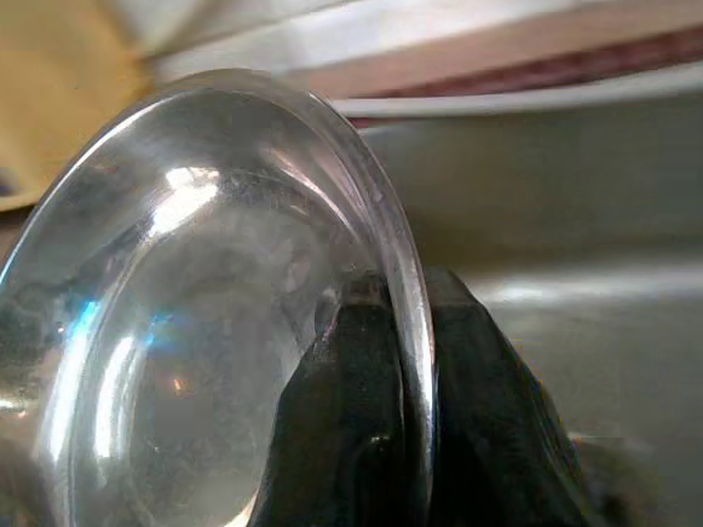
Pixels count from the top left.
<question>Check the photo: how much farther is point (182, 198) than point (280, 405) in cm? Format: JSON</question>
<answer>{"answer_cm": 10}</answer>
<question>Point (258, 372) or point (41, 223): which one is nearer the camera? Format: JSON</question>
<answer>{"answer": "point (258, 372)"}</answer>
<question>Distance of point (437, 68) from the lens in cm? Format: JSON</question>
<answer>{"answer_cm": 29}</answer>
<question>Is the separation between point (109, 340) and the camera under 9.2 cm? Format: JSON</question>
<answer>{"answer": false}</answer>
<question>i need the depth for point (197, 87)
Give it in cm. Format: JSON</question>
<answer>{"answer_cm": 13}</answer>
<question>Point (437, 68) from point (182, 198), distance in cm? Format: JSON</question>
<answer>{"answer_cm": 20}</answer>
